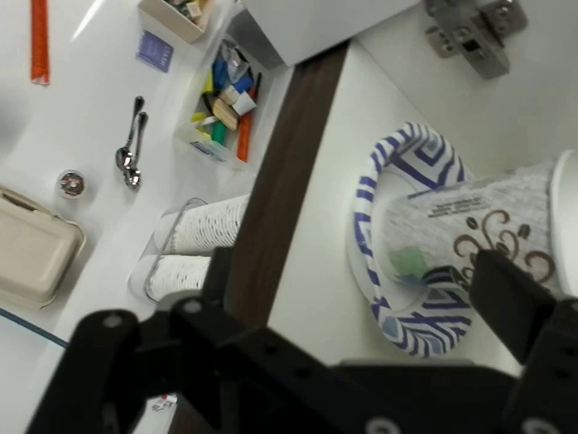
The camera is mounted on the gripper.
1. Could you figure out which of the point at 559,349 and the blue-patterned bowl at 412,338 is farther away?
the blue-patterned bowl at 412,338
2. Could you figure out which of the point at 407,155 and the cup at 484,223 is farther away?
the point at 407,155
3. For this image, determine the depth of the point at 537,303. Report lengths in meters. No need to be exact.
0.13m
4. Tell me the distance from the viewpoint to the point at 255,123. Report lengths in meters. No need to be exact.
1.08m
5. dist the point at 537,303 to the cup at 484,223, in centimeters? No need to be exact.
13cm
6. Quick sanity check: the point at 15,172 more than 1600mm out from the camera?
nope
